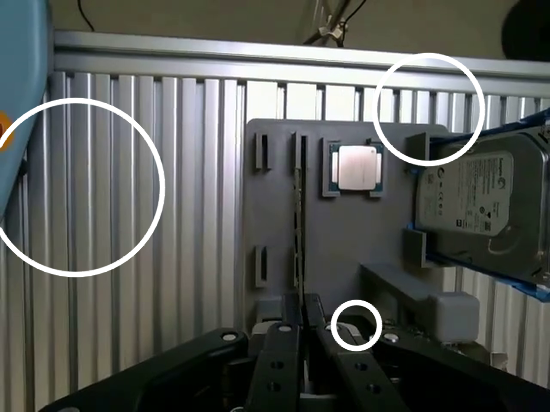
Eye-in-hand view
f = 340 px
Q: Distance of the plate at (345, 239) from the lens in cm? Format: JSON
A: {"estimate_cm": 33.9}
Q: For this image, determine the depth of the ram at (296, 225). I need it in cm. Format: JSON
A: {"estimate_cm": 32.7}
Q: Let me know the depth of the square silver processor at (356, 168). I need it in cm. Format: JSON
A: {"estimate_cm": 32.0}
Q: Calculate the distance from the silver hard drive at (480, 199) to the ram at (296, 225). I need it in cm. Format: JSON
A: {"estimate_cm": 15.5}
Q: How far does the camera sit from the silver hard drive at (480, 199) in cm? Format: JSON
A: {"estimate_cm": 24.8}
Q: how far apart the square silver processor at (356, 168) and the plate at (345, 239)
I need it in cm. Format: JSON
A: {"estimate_cm": 7.2}
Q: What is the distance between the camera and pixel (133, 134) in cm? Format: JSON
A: {"estimate_cm": 31.9}
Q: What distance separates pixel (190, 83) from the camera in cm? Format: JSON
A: {"estimate_cm": 32.2}
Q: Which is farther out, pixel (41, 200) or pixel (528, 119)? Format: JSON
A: {"estimate": "pixel (41, 200)"}
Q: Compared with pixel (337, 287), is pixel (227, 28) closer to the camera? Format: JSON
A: {"estimate": false}
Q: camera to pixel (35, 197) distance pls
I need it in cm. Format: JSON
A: {"estimate_cm": 31.3}
